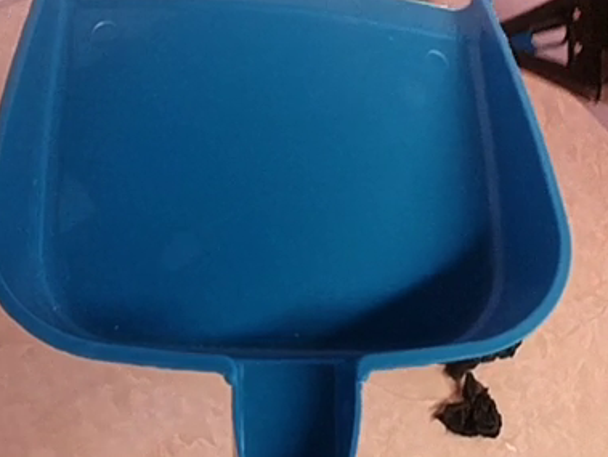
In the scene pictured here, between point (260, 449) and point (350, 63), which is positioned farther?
point (350, 63)

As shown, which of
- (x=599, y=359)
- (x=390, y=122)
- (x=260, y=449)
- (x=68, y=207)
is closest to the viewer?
(x=260, y=449)

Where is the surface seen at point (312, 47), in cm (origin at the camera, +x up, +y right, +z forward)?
(4.5, 0.2, 13.7)

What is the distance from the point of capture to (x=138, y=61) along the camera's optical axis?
0.128m

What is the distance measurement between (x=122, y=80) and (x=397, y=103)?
0.066 meters

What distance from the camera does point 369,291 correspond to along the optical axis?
0.390 feet

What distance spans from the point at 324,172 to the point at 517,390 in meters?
0.369

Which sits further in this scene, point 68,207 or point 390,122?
point 390,122

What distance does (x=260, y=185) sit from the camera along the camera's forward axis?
12.3cm

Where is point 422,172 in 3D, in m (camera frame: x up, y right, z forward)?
(0.013, 0.028, 0.130)

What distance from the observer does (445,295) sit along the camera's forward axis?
0.397 ft

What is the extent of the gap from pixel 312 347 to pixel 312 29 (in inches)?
3.11

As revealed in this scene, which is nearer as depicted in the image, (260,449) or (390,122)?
(260,449)

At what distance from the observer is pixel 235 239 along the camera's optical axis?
0.386 feet

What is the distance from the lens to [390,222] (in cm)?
12.5

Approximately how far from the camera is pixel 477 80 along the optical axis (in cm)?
14.2

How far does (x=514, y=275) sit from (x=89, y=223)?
0.092m

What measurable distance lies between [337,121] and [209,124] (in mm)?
30

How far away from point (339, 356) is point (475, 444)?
1.165ft

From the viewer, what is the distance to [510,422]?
1.332 feet

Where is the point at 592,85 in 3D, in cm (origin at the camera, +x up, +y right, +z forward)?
(8.4, 16.8, 29.4)

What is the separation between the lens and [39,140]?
0.370 ft

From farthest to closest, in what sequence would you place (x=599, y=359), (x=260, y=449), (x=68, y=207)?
1. (x=599, y=359)
2. (x=68, y=207)
3. (x=260, y=449)
